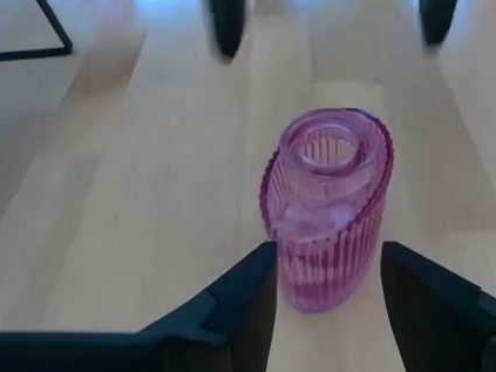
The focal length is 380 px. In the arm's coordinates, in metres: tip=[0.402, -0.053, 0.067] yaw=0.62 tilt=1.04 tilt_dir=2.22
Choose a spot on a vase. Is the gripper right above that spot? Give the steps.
Vase: pixel (325, 211)
Where the gripper would land: (325, 341)
Error right in the image ≈ 0.001 m
Error up in the image ≈ 0.020 m
Image right, in the arm's axes = (cos(yaw), sin(yaw)) = (cos(0.62), sin(0.62)) = (0.814, 0.581)
Image up, in the arm's axes = (-sin(yaw), cos(yaw)) = (-0.581, 0.814)
Move = error right · image right + error up · image up = 0.001 · (0.814, 0.581) + 0.020 · (-0.581, 0.814) = (-0.011, 0.017) m
Target = tip + move = (0.402, -0.053) + (-0.011, 0.017) = (0.391, -0.036) m
Distance to move = √((-0.011)² + 0.017²) = 0.02025 m
Lined up (within 0.02 m)? 0.02025 ≥ 0.02, so no
